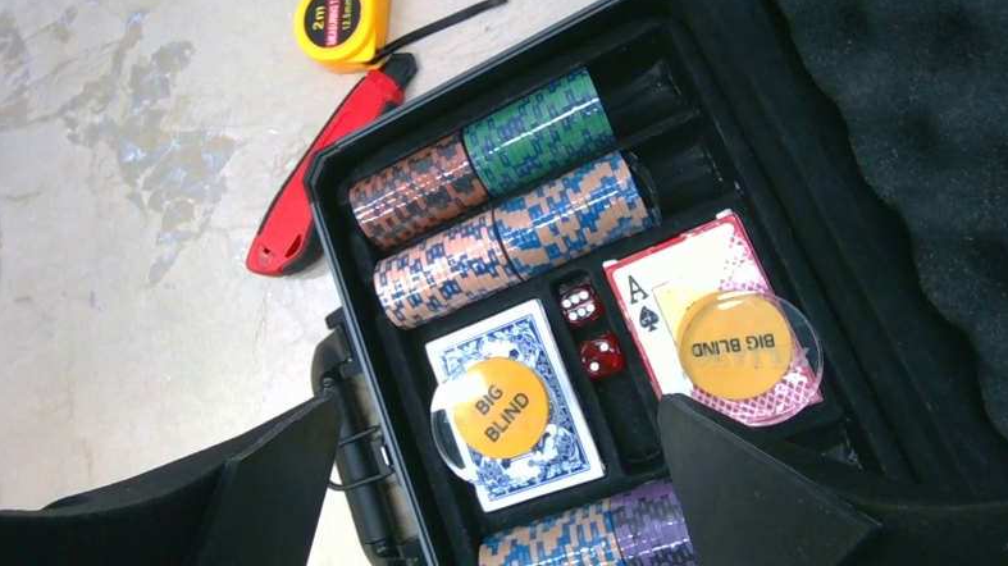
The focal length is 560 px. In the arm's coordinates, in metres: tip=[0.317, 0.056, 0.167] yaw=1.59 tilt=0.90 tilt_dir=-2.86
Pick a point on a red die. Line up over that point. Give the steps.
Red die: at (601, 357)
Going straight down, the gripper lands at: (584, 372)
Offset right in the image ≈ 0.008 m
Offset up in the image ≈ 0.007 m
Image right, in the arm's axes = (cos(yaw), sin(yaw)) = (cos(1.59), sin(1.59)) = (-0.019, 1.000)
Image up, in the arm's axes = (-sin(yaw), cos(yaw)) = (-1.000, -0.019)
Move = offset right × image right + offset up × image up = 0.008 × (-0.019, 1.000) + 0.007 × (-1.000, -0.019) = (-0.007, 0.008) m
Target = tip + move = (0.317, 0.056) + (-0.007, 0.008) = (0.310, 0.064) m
Distance to move = √((-0.007)² + 0.008²) = 0.011 m
Lined up already (within 0.02 m)? 0.011 < 0.02, so yes
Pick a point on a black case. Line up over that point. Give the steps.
Black case: at (748, 155)
Going straight down, the gripper lands at: (584, 372)
Offset right in the image ≈ 0.078 m
Offset up in the image ≈ 0.095 m
Image right, in the arm's axes = (cos(yaw), sin(yaw)) = (cos(1.59), sin(1.59)) = (-0.019, 1.000)
Image up, in the arm's axes = (-sin(yaw), cos(yaw)) = (-1.000, -0.019)
Move = offset right × image right + offset up × image up = 0.078 × (-0.019, 1.000) + 0.095 × (-1.000, -0.019) = (-0.096, 0.076) m
Target = tip + move = (0.317, 0.056) + (-0.096, 0.076) = (0.221, 0.132) m
Distance to move = √((-0.096)² + 0.076²) = 0.122 m
Lined up already (within 0.02 m)? 0.122 ≥ 0.02, so no
